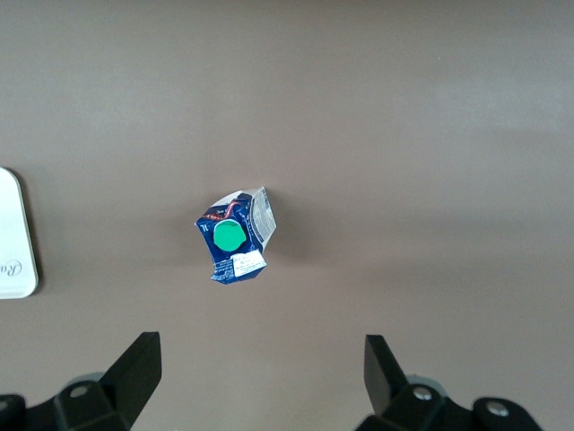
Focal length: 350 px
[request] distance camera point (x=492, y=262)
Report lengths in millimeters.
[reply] About 572 millimeters from the camera.
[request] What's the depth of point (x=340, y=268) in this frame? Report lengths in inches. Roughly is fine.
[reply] That's 23 inches.
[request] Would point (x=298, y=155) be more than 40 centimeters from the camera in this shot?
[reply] yes
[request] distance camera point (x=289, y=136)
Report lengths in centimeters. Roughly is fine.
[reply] Looks like 53 centimeters.
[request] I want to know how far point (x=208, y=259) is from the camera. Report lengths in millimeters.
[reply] 575 millimeters from the camera.
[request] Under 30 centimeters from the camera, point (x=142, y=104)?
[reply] no
